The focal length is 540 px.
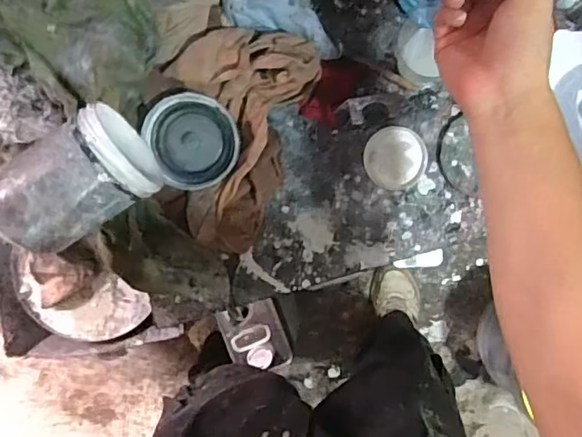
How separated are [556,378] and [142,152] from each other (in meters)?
0.405

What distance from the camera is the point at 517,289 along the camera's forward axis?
0.340 metres

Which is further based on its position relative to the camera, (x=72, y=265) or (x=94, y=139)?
(x=72, y=265)

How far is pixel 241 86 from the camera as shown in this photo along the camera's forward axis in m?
0.568

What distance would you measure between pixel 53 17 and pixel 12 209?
218mm

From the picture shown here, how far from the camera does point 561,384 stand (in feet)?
1.010

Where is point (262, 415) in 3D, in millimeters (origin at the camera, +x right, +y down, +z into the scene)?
(-27, 201, 574)

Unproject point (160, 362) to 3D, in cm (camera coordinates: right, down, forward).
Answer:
(-29.1, 32.7, 130.0)

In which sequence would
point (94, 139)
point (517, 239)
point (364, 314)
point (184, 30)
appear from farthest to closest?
point (364, 314) > point (184, 30) > point (94, 139) > point (517, 239)

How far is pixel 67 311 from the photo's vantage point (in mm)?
1009

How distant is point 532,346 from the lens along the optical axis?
32.8 centimetres

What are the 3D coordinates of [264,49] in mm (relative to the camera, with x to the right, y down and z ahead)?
(-26, -175, 560)

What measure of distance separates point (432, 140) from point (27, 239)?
0.403 meters

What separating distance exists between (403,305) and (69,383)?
0.797 meters

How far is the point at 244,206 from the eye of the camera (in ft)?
1.954

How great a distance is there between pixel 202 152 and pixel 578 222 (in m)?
0.380

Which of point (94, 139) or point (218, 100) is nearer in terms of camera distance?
point (94, 139)

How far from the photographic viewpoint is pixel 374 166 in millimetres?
596

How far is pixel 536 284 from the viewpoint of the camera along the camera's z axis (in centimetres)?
32.6

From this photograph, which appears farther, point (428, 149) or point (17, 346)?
point (17, 346)

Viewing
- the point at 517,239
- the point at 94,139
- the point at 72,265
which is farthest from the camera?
the point at 72,265

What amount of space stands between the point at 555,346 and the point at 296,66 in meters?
0.353

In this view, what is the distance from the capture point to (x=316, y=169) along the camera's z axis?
0.611 metres
